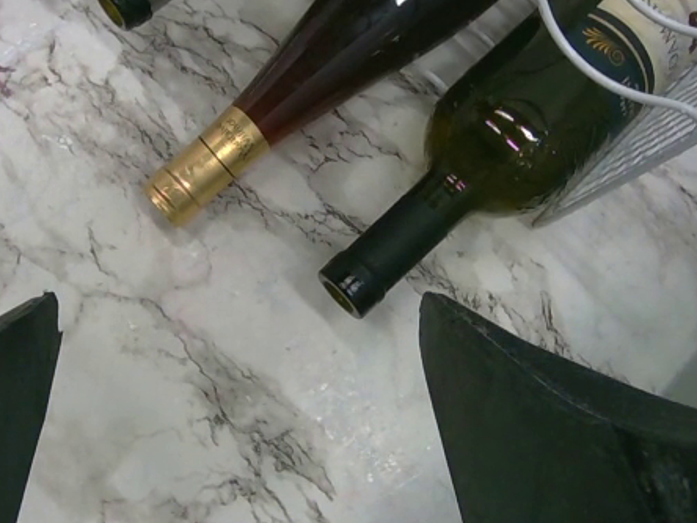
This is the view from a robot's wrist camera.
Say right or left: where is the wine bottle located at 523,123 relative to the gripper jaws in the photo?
Right.
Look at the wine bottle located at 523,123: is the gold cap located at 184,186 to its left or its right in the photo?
Left.
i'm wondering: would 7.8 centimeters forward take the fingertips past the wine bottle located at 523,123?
Nope.
